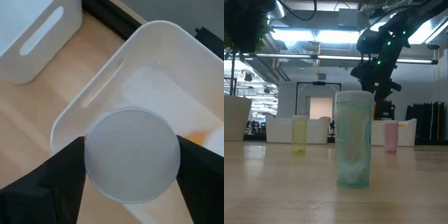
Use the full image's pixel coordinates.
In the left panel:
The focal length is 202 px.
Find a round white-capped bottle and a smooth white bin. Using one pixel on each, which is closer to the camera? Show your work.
Round white-capped bottle: pixel (132, 154), depth ≈ 9.4 cm
Smooth white bin: pixel (99, 93), depth ≈ 19.2 cm
Comparison: 9.4 < 19.2
Closer to the camera: round white-capped bottle
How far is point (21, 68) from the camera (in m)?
0.199
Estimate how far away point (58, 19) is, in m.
0.193
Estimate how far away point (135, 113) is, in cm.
9.4
